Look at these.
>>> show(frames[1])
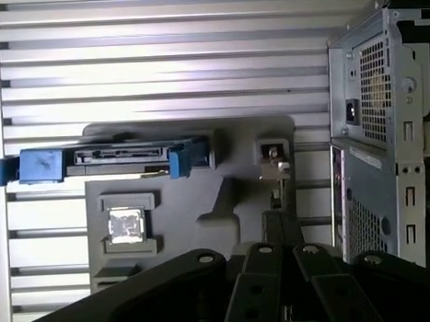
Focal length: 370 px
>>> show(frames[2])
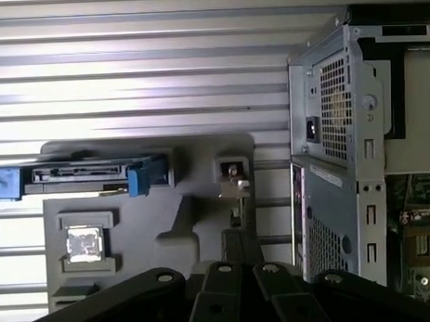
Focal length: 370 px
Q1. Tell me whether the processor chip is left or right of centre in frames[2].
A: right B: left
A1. B

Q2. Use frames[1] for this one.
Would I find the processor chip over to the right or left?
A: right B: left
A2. B

